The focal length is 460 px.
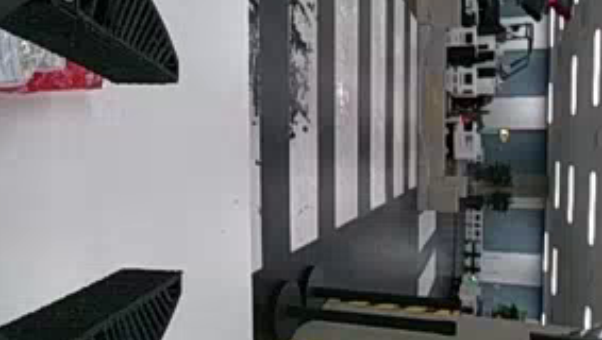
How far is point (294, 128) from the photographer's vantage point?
2.54 m

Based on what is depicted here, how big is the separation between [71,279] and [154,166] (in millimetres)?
125

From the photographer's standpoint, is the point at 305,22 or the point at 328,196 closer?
the point at 305,22

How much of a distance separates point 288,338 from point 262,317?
0.850ft

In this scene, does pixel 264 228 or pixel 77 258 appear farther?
pixel 264 228

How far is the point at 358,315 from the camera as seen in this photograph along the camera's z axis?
7.389ft

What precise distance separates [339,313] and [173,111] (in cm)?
200.8

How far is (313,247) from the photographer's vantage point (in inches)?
111.81

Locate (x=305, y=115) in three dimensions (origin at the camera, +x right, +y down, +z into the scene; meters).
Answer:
(0.029, -0.313, 2.684)

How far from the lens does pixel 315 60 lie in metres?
2.81

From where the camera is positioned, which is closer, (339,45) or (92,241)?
(92,241)

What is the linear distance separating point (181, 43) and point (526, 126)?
13.52 m

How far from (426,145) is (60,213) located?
6696mm

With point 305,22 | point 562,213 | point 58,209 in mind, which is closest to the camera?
point 58,209

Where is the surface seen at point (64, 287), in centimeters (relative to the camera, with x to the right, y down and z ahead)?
(-17.6, 8.9, 35.9)

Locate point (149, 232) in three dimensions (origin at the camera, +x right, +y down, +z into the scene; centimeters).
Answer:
(-13.9, 5.9, 44.2)

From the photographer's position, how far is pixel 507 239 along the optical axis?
40.840 ft

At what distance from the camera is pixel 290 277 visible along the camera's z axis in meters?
2.54

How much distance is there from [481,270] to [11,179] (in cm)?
1380.6

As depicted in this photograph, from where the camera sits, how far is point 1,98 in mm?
316

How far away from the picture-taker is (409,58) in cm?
558.2

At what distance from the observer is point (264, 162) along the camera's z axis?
7.342 ft

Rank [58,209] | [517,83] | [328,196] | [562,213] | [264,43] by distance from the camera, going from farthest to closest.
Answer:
[517,83]
[562,213]
[328,196]
[264,43]
[58,209]
